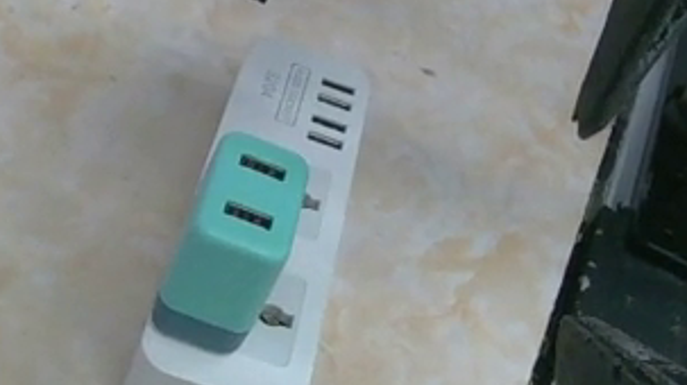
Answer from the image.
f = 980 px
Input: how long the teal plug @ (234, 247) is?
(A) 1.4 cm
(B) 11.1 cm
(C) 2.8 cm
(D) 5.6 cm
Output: (D) 5.6 cm
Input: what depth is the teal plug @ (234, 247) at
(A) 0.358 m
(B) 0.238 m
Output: (B) 0.238 m
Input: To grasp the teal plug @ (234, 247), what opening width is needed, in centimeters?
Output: 2.5 cm.
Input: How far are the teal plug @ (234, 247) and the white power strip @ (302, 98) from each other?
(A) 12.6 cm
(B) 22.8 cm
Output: (A) 12.6 cm
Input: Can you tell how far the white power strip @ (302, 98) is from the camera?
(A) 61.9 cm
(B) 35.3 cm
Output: (B) 35.3 cm
